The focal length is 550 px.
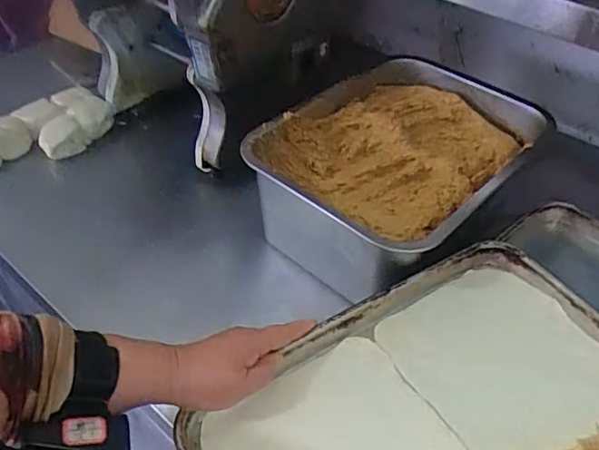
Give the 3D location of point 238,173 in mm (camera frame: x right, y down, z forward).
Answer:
(-87, -73, 780)

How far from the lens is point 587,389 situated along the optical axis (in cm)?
50.6

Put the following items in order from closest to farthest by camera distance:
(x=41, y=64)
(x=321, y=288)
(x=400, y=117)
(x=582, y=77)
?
(x=321, y=288) < (x=400, y=117) < (x=582, y=77) < (x=41, y=64)

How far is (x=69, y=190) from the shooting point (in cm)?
82.0

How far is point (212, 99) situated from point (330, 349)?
1.168ft

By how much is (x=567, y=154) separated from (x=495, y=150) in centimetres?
20.0

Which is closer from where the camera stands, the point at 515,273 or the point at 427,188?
the point at 515,273

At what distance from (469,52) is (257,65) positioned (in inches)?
15.55

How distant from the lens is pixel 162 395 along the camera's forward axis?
44.5cm

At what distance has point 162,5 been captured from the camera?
0.636 m

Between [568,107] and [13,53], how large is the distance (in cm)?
106.8

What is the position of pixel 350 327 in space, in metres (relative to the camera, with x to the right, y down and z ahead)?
(0.050, 0.100, 0.539)

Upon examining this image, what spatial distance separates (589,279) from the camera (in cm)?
65.6

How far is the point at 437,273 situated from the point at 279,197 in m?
0.190

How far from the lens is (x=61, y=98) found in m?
0.856

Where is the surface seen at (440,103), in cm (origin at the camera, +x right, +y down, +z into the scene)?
(19.7, -16.9, 76.9)

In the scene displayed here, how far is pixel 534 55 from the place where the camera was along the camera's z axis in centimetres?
92.8

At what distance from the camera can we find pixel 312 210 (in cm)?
57.8

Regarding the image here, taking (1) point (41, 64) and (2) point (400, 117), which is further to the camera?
(1) point (41, 64)

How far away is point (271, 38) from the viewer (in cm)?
86.8

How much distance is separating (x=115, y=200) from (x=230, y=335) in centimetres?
43.5

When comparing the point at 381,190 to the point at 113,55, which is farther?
the point at 113,55

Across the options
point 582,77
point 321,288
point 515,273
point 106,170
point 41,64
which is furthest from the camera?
point 41,64
